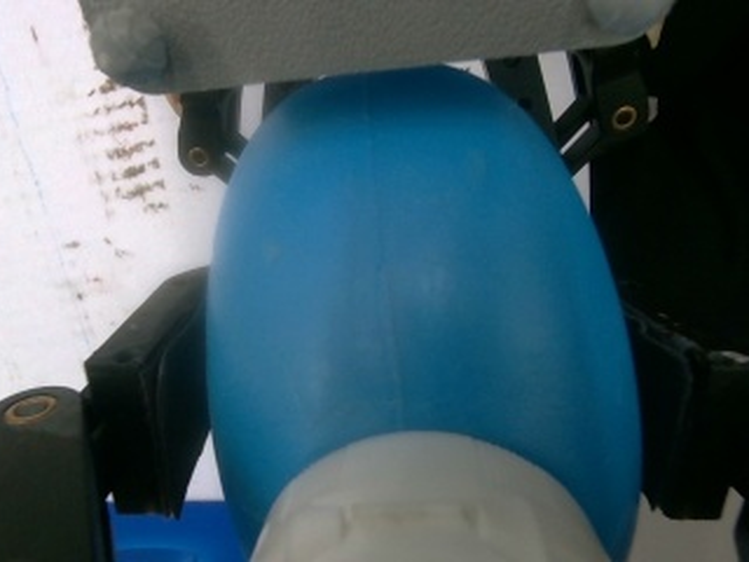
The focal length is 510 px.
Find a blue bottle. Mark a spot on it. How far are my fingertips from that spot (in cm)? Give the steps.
Where the fingertips would meet: pixel (390, 315), depth ≈ 11.4 cm
Blue bottle: pixel (413, 305), depth ≈ 6.2 cm
Ahead = object depth - fingertip depth = 6.2 - 11.4 = -5.2 cm
Right of the fingertips ≈ -0.2 cm
Down from the fingertips ≈ -0.5 cm
Straight-line distance = √(ahead² + right² + down²) = √((-5.2)² + (-0.2)² + (-0.5)²) = 5.2 cm
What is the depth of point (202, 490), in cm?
33.9
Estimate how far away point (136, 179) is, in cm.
28.1
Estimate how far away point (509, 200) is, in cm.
6.6
